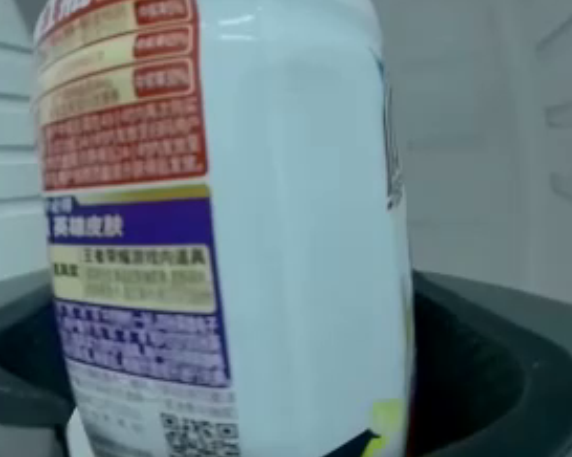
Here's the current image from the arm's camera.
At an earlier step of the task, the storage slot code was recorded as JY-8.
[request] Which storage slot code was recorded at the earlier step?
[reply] The recorded storage slot code was JY-8.
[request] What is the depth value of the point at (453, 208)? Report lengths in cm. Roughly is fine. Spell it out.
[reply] twenty-three centimetres
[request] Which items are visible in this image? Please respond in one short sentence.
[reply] A white labelled bottle, dark gripper parts and a pale ridged surface in the background are visible.
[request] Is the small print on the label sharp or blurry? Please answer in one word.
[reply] Blurry
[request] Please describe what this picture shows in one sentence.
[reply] The picture shows a close view of a white bottle with a red, purple and cream label bearing Chinese text and a QR code, positioned between dark gripper parts against a pale background.
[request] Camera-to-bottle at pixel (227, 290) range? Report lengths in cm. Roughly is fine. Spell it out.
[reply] five centimetres
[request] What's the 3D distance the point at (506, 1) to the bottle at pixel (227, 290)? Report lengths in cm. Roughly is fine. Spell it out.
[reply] twenty-six centimetres
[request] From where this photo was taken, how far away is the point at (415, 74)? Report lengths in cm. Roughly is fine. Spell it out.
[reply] twenty-one centimetres
